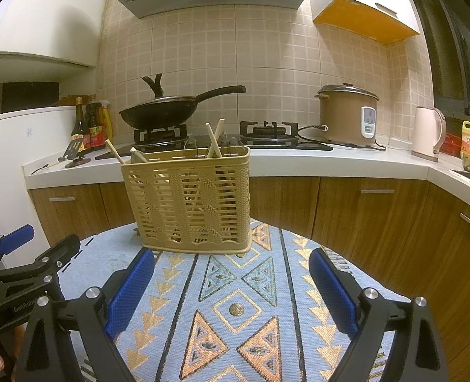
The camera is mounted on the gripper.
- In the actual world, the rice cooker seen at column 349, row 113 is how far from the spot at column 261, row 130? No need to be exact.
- ~35 centimetres
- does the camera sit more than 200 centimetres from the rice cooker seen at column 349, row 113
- no
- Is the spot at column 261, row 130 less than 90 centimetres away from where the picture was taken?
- yes
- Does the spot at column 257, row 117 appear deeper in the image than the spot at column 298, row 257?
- yes
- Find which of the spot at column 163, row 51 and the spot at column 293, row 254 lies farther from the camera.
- the spot at column 163, row 51
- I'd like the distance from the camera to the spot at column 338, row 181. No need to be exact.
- ~48 centimetres
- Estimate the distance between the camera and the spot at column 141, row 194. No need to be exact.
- ~27 centimetres
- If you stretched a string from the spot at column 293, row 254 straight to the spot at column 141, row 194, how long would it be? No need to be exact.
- ~24 centimetres
